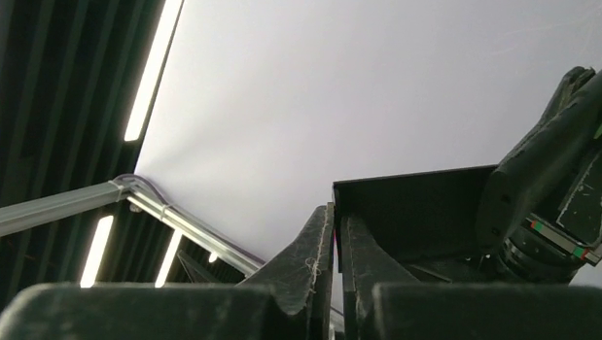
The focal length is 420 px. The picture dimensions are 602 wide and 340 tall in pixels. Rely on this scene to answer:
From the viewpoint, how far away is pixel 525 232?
0.749 ft

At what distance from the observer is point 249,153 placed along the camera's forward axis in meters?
0.78

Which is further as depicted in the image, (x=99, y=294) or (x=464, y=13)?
(x=464, y=13)

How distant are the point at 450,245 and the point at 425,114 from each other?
0.53 m

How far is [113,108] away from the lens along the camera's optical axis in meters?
2.27

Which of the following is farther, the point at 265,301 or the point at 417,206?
the point at 417,206

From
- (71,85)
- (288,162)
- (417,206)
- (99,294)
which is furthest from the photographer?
(71,85)

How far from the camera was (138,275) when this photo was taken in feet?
10.90

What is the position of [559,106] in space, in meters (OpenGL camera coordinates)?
(0.112, 0.028, -0.171)

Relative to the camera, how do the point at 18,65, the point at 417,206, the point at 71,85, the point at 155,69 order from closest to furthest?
the point at 417,206 < the point at 18,65 < the point at 71,85 < the point at 155,69

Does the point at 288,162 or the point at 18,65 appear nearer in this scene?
the point at 288,162

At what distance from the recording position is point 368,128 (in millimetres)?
688

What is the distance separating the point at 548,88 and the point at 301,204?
44.3 centimetres

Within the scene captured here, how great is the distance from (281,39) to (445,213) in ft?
2.02

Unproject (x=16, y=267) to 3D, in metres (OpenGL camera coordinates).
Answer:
(-1.396, -0.483, -2.215)

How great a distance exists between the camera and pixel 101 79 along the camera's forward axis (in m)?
2.13

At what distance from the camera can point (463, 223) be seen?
146 millimetres

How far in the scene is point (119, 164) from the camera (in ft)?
8.16

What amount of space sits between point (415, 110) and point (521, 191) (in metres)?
0.55

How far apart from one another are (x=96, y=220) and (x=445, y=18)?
246.3 cm

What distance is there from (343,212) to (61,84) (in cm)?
211.4

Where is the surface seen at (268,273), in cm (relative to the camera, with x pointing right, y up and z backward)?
(-0.6, -2.2, -9.0)

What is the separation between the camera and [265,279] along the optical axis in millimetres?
86
